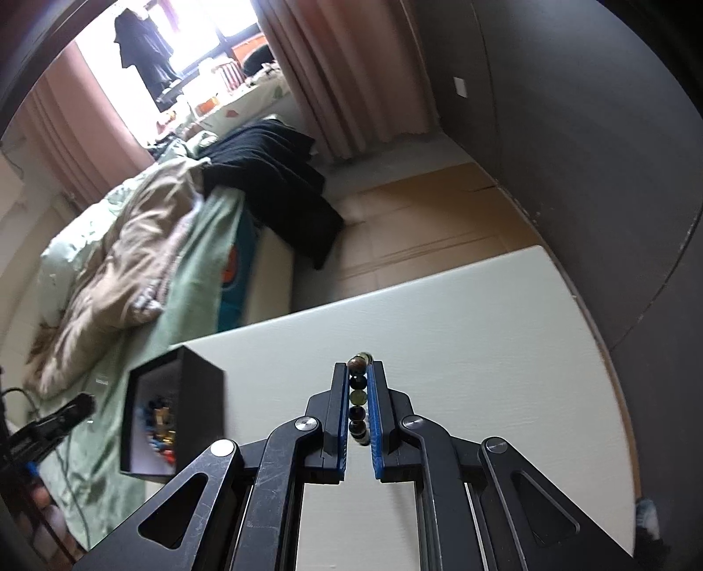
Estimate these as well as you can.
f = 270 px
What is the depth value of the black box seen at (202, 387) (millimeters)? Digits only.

201

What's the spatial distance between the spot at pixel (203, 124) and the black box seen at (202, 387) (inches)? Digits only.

64.9

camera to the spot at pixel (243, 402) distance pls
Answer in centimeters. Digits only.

21.6

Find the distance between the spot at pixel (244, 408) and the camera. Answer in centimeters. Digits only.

21.2

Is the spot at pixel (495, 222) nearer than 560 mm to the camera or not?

no

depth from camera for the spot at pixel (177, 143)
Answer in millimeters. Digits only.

877

